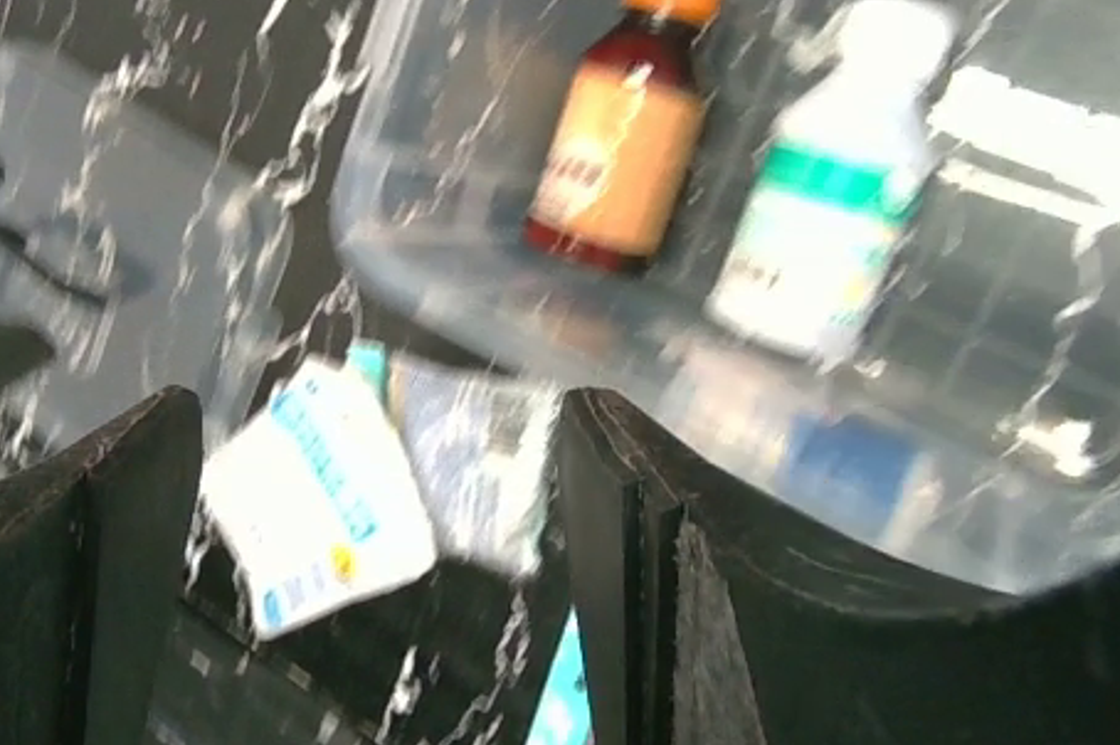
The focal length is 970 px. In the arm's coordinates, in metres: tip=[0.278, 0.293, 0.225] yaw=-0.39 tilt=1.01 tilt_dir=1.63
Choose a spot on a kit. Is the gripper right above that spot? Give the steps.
Kit: pixel (455, 90)
Where the gripper would land: (666, 355)
Error right in the picture ≈ -0.055 m
Error up in the picture ≈ 0.074 m
Picture right, in the arm's axes = (cos(yaw), sin(yaw)) = (cos(-0.39), sin(-0.39)) = (0.925, -0.380)
Picture up, in the arm's axes = (-sin(yaw), cos(yaw)) = (0.380, 0.925)
Move = error right · picture right + error up · picture up = -0.055 · (0.925, -0.380) + 0.074 · (0.380, 0.925) = (-0.023, 0.089) m
Target = tip + move = (0.278, 0.293) + (-0.023, 0.089) = (0.255, 0.382) m
Distance to move = √((-0.023)² + 0.089²) = 0.092 m
Lined up (within 0.02 m)? 0.092 ≥ 0.02, so no
